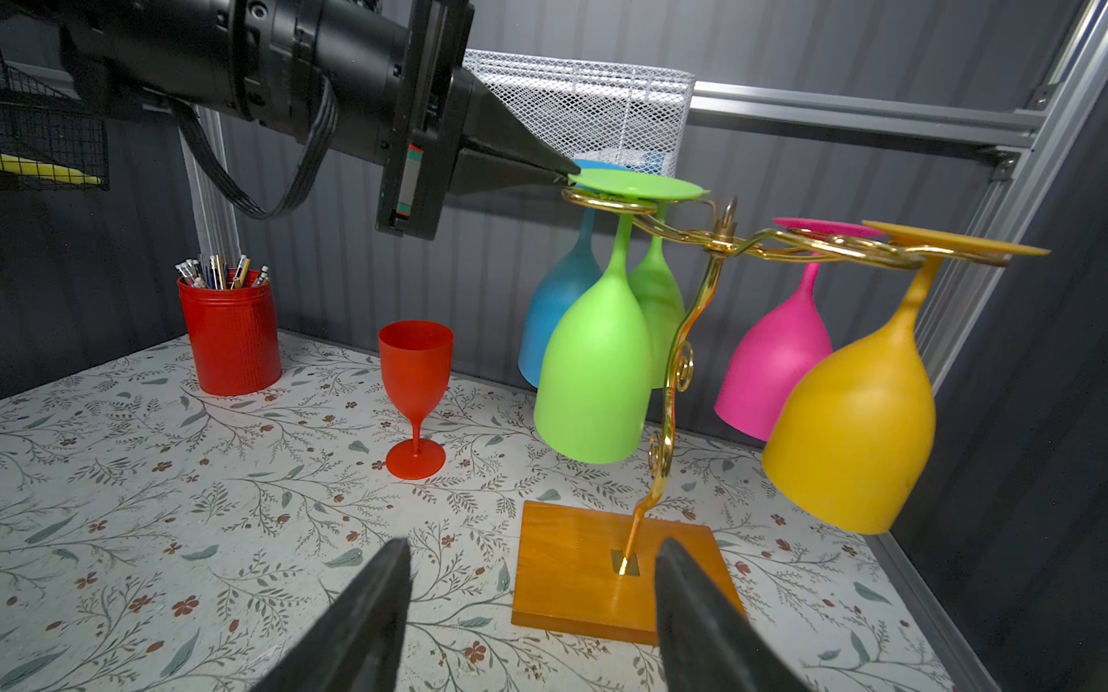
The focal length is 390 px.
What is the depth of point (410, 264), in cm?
71.1
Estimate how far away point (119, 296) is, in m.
0.646
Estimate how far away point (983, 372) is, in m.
0.464
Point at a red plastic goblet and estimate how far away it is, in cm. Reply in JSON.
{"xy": [410, 373], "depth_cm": 41.8}
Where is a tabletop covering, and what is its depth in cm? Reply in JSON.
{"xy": [194, 515], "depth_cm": 39.7}
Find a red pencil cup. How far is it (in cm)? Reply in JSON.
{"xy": [228, 318], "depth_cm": 53.7}
